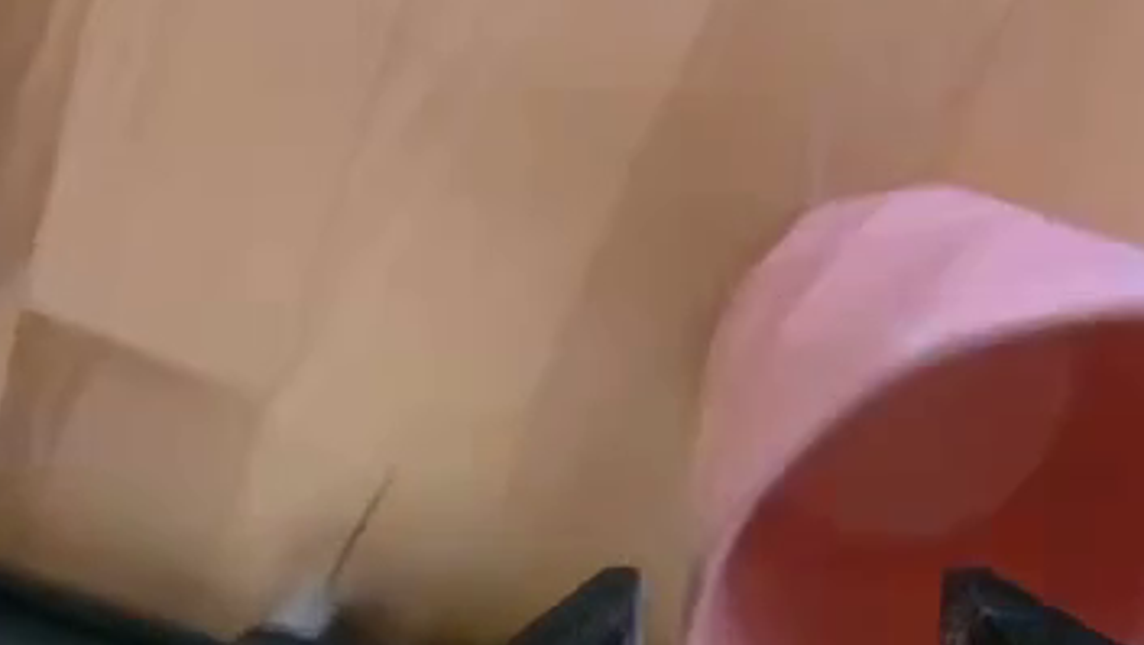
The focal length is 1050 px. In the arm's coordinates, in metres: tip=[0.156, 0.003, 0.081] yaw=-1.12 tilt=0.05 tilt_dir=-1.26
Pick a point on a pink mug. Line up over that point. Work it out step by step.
Pink mug: pixel (999, 400)
Spot straight below the gripper: (722, 351)
Gap right in the image ≈ 0.050 m
Gap up in the image ≈ -0.007 m
Image right, in the arm's axes = (cos(yaw), sin(yaw)) = (cos(-1.12), sin(-1.12)) = (0.436, -0.900)
Image up, in the arm's axes = (-sin(yaw), cos(yaw)) = (0.900, 0.436)
Move = gap right × image right + gap up × image up = 0.050 × (0.436, -0.900) + (-0.007) × (0.900, 0.436) = (0.015, -0.048) m
Goal = tip + move = (0.156, 0.003) + (0.015, -0.048) = (0.171, -0.045) m
Length of the move = √(0.015² + (-0.048)²) = 0.050 m
Already lined up (within 0.02 m)? 0.050 ≥ 0.02, so no
